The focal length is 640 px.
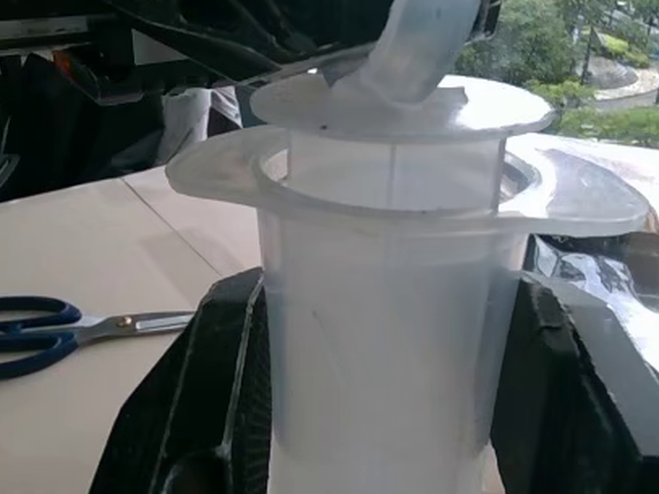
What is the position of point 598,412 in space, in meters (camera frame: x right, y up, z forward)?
(0.026, -0.016, 0.063)

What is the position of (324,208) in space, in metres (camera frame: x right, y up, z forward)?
(-0.001, 0.004, 0.074)

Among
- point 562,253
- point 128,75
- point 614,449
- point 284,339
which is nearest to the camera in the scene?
point 614,449

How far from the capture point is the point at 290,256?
0.079 meters

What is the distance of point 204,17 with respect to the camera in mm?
92

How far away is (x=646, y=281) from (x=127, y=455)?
0.330 meters

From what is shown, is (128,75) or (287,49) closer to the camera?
(287,49)

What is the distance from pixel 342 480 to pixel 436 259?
0.037 m

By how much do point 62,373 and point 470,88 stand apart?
331mm

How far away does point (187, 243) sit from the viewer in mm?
468

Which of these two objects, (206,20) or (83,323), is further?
(83,323)

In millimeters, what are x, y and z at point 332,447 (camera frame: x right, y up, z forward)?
(0, -28, 88)

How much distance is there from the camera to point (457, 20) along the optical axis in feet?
0.207

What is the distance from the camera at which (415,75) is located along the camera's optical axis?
0.225 ft

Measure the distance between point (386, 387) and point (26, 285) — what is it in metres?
0.402

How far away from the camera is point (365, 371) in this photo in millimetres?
82

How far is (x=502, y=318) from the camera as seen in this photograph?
0.268 feet

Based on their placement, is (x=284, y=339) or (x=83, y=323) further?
(x=83, y=323)

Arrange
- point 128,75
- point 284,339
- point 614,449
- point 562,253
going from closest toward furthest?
point 614,449, point 284,339, point 128,75, point 562,253

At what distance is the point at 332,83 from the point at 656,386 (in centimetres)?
4.8

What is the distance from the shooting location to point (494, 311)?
0.080 meters

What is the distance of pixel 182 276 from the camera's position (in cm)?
42.9
